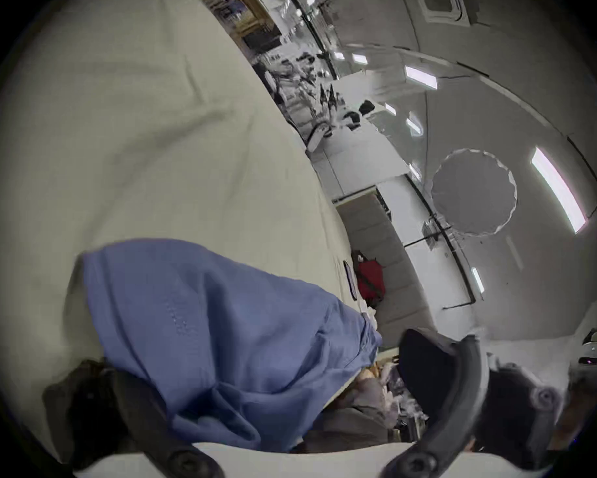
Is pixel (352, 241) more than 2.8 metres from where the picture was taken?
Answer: no
